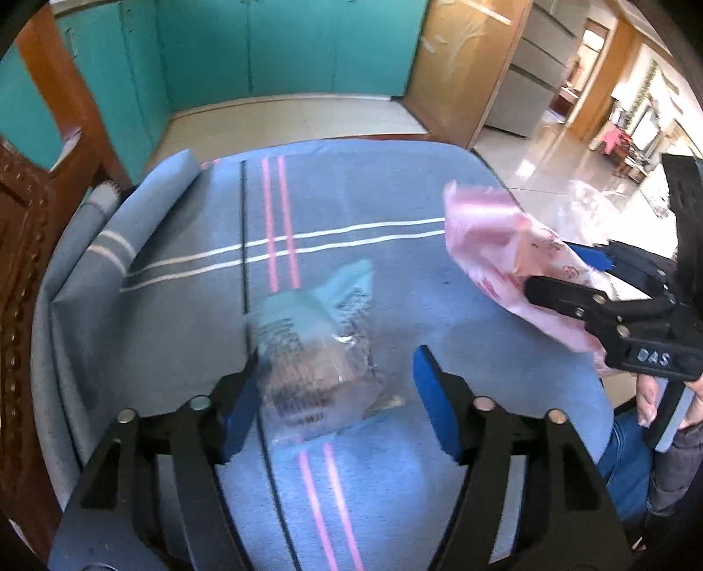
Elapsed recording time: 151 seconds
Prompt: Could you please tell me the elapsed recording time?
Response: The elapsed recording time is 151 seconds.

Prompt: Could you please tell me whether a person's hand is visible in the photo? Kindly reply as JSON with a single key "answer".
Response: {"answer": "yes"}

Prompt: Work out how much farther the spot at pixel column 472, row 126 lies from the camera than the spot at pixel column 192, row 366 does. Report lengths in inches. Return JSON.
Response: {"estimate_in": 28.8}

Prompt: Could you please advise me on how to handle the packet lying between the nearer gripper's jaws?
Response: Grip it gently, without crushing it.

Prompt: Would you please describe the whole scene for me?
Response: A wrist or hand-held camera looks down at a blue surface with white, pink and black lines, where a partly clear plastic packet lies between the dark gripper jaws. On the right, another black gripper holds a pink plastic packet, with a person's hand near it. Teal cabinets, carved wood and a bright room with a shiny floor can be seen around and beyond the surface.

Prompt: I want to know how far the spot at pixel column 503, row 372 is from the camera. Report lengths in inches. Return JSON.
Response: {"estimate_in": 5.4}

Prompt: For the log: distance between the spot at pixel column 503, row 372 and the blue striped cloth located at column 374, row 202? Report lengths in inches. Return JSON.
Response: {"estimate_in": 5.7}

